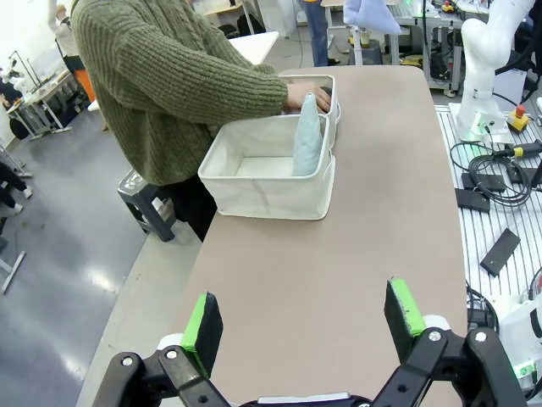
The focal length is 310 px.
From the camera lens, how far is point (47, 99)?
3.257 meters

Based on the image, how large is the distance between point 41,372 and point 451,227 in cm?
244.1

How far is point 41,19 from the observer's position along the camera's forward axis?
3338 mm

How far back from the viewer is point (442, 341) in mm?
83

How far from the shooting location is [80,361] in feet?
4.940

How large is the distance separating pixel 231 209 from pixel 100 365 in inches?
58.84

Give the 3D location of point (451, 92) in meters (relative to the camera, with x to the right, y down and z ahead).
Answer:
(1.650, -1.024, 2.305)

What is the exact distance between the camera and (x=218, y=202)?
733 millimetres

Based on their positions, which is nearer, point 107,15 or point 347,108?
point 107,15

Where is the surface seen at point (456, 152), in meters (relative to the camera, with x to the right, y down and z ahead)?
(0.645, -0.186, 0.909)

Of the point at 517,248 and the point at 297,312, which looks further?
the point at 517,248

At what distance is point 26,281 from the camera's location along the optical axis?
6.722 feet

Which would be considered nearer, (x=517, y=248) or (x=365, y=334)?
(x=365, y=334)

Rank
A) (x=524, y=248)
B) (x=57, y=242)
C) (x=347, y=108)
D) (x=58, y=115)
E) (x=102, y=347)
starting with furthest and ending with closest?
(x=58, y=115)
(x=57, y=242)
(x=102, y=347)
(x=347, y=108)
(x=524, y=248)

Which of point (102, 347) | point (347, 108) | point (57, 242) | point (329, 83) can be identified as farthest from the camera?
point (57, 242)

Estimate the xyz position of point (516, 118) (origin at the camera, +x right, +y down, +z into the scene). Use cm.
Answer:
(93.9, -33.5, 86.2)

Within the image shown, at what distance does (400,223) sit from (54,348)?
2223 millimetres

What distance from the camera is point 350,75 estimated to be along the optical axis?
3.529 feet

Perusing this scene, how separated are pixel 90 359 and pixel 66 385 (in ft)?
0.925

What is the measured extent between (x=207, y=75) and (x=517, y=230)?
2.978 feet

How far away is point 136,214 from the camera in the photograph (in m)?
1.909

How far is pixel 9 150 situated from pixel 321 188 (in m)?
5.879

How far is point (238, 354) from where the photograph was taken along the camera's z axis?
1.778ft
